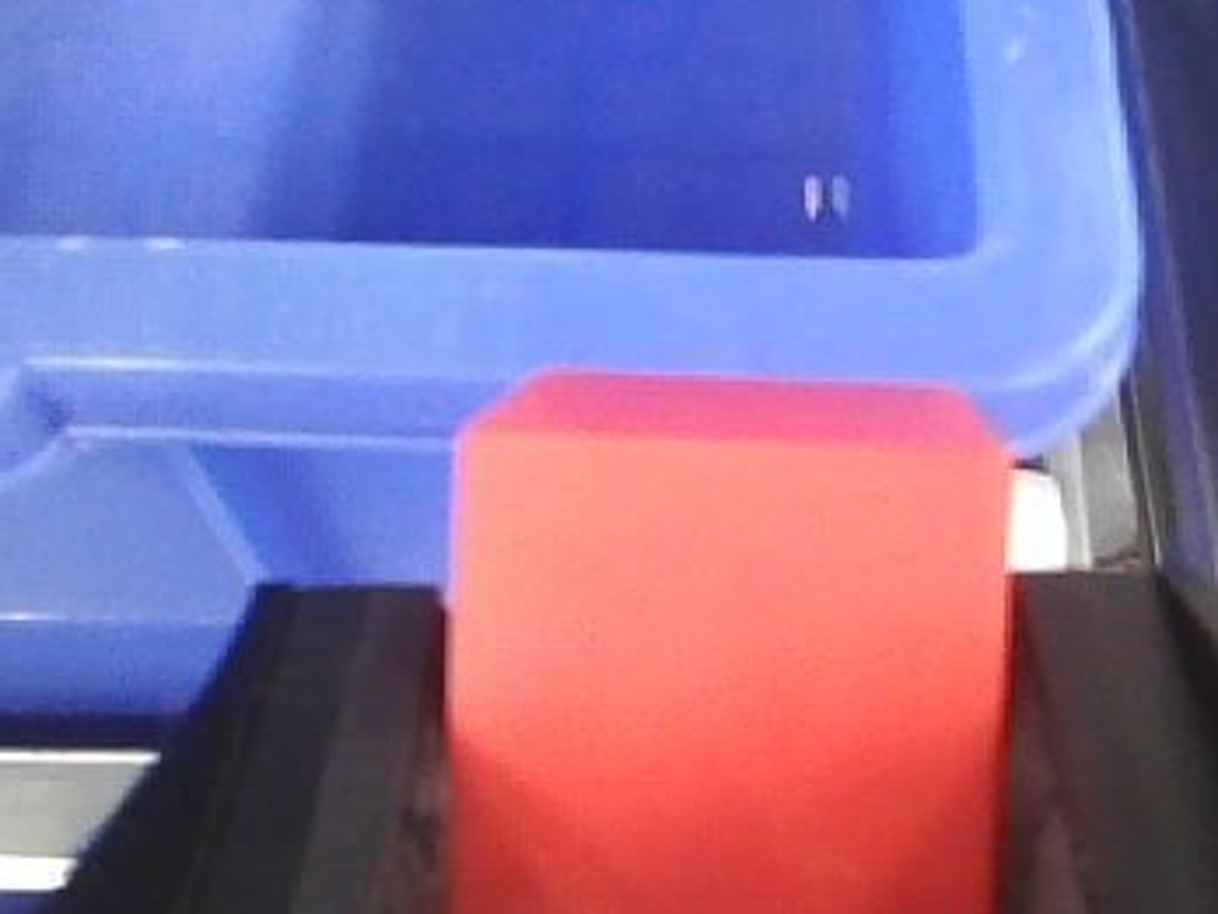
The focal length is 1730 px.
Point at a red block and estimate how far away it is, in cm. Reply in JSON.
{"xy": [722, 677], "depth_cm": 10.0}
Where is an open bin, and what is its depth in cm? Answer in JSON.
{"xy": [477, 320], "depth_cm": 18.1}
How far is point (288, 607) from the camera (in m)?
0.106
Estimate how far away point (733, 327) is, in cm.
18.2
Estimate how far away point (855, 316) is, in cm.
18.3
